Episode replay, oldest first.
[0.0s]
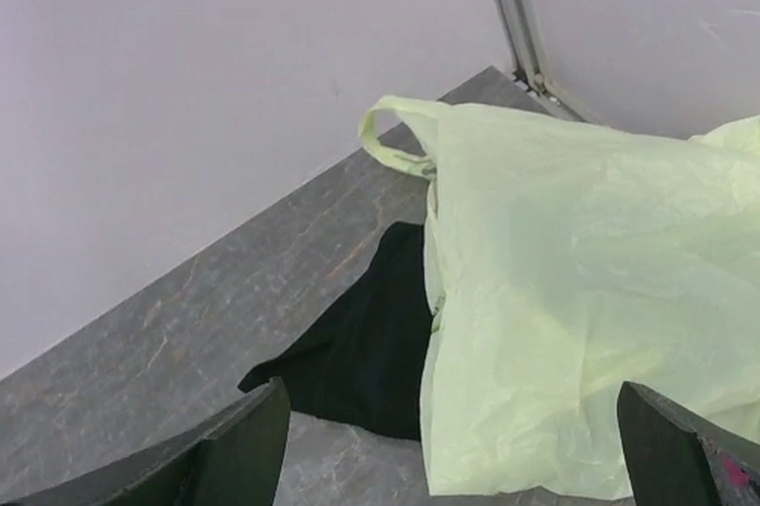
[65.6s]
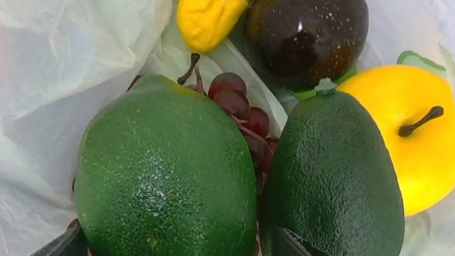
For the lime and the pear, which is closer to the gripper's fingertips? the lime
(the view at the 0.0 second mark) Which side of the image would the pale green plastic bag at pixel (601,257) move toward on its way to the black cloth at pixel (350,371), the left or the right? left
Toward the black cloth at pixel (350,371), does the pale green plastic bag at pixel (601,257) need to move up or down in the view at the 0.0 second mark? down
